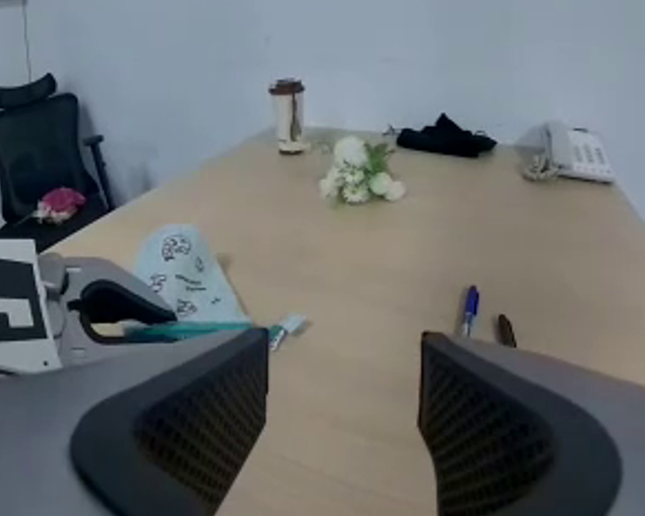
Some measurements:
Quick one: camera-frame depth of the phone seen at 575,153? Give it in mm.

638

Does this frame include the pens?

yes

